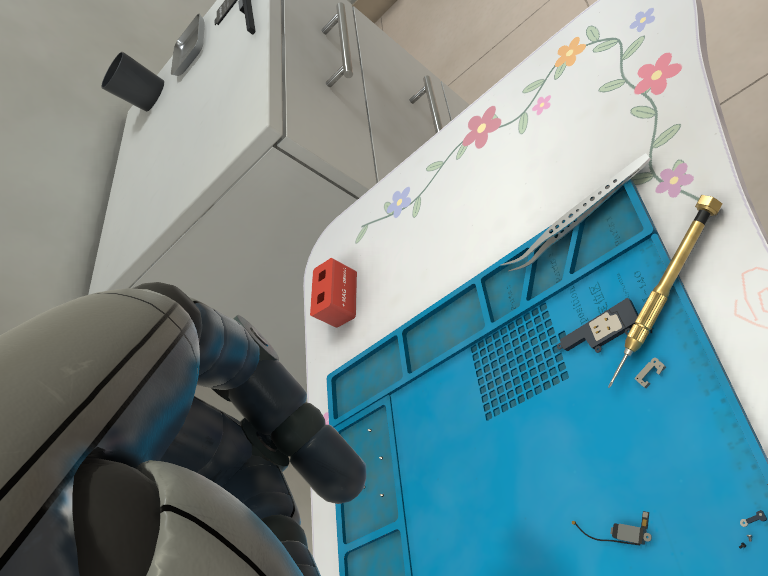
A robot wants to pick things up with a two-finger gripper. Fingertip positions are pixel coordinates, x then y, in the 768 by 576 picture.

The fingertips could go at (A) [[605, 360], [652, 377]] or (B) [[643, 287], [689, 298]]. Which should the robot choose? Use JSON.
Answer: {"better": "B", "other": "off_balance"}

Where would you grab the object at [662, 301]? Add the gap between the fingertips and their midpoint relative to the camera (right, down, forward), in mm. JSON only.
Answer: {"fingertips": [[642, 289], [688, 303]], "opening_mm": 31, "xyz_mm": [162, 5, 396]}

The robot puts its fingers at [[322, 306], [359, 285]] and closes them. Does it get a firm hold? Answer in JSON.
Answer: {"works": true}

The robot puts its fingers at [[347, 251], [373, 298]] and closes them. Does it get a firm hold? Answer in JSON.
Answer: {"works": false, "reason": "slips"}

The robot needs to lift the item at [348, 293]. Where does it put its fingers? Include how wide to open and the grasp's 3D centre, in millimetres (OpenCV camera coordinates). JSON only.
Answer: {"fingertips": [[327, 335], [353, 258]], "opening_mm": 77, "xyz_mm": [-40, 8, 631]}

